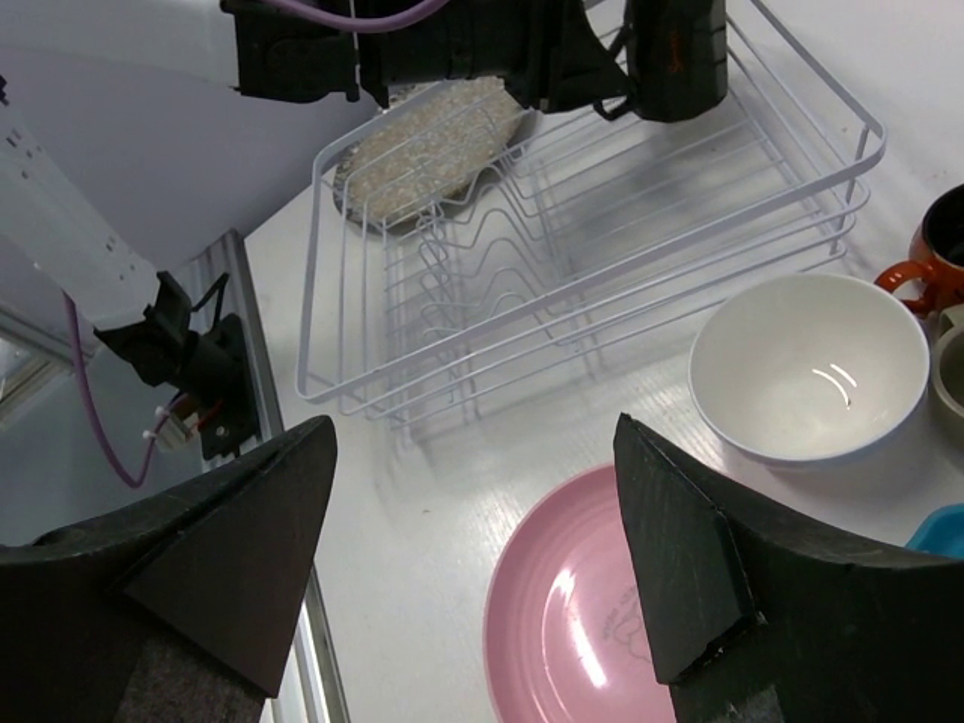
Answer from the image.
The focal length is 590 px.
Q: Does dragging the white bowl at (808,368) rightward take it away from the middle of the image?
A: Yes.
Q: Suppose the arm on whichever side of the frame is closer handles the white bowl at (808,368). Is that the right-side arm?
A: Yes.
